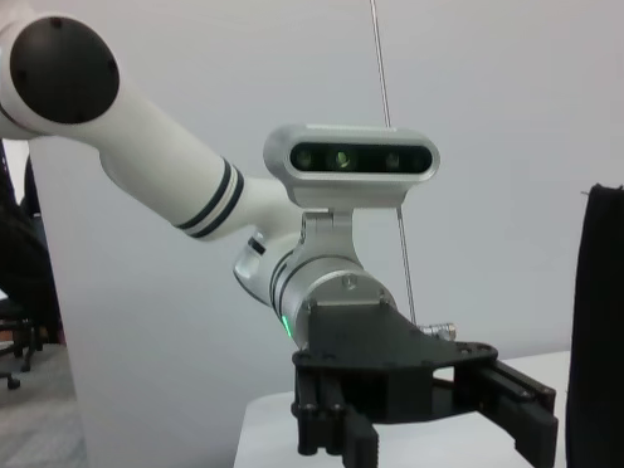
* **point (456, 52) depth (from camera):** 0.77 m.
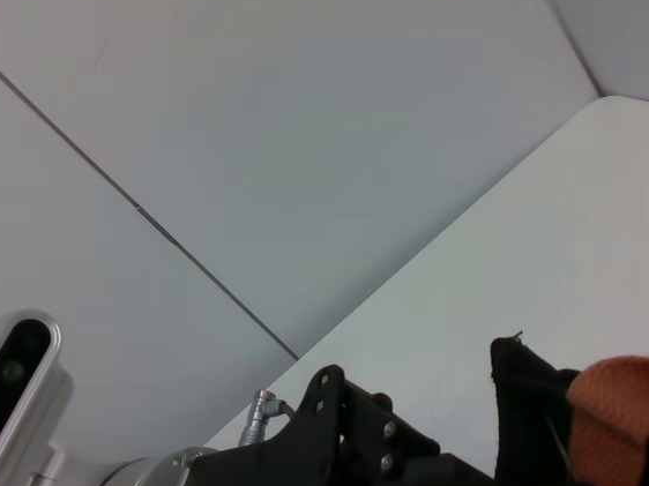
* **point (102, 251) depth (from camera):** 0.60 m.
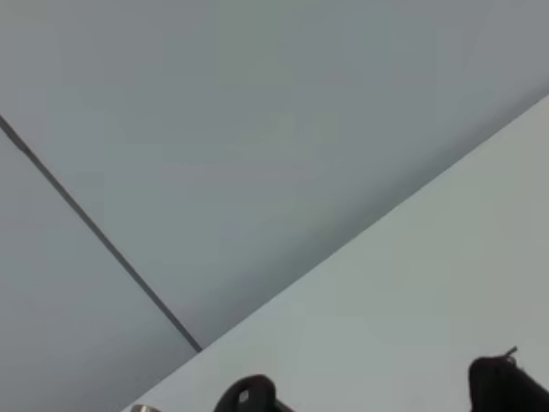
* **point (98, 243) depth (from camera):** 0.65 m.
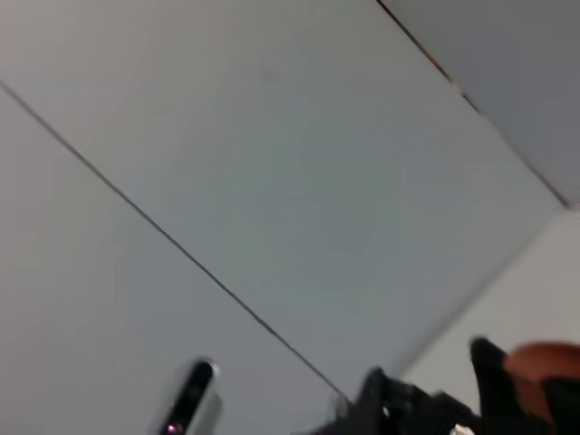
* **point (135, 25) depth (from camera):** 0.63 m.
